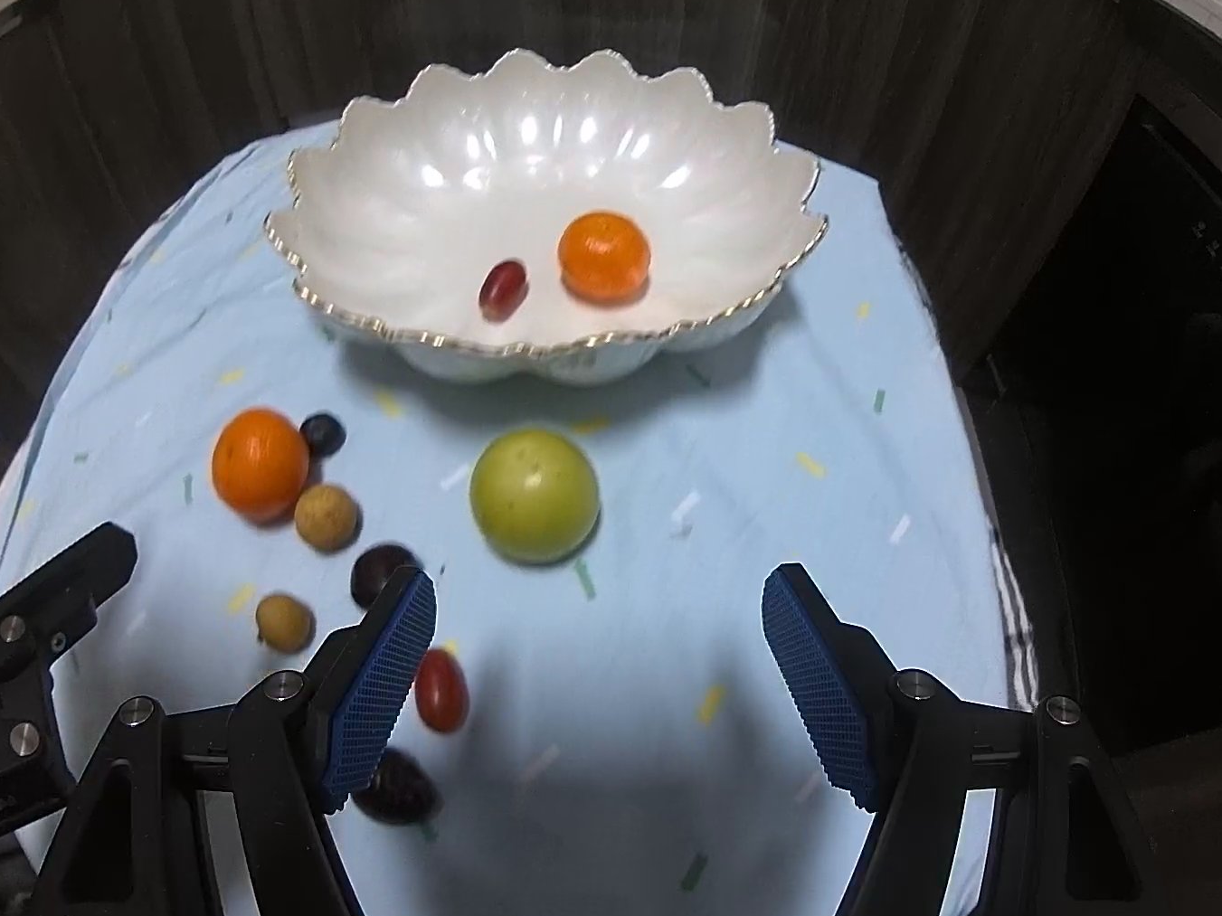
**After a quarter turn clockwise of the image, which of the round green fruit at pixel column 535, row 495 or the dark oblong fruit at pixel column 399, row 788 lies closer to the right edge?**
The round green fruit.

**Suppose the planner mirrors the frame horizontally. Which side, right or left, holds the dark oblong fruit at pixel column 399, row 788?**
Right.

**Scanning the photo from its right edge to its left, does the centre come after or before the dark oblong fruit at pixel column 399, row 788?**
Before.

